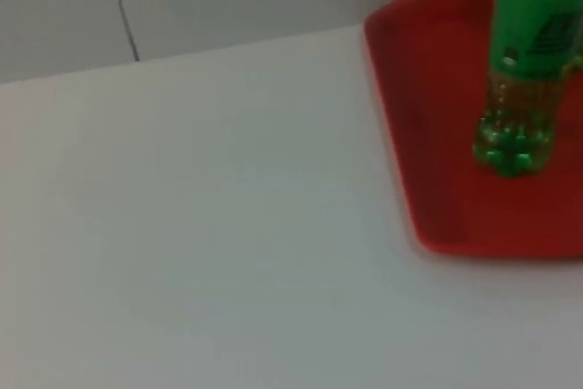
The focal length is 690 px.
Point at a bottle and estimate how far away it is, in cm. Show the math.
Pixel: (536, 33)
Endpoints: (489, 79), (562, 90)
Span in the image = √((562 - 489)² + (90 - 79)²) = 74 px
True span ≈ 5.3 cm
Distance = focal length · true span / span in the image = 690 · 5.3 / 74 = 49.4 cm
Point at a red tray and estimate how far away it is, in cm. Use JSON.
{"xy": [428, 45], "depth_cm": 69.9}
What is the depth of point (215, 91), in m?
0.698
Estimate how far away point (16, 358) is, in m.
0.508
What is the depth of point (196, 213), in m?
0.587
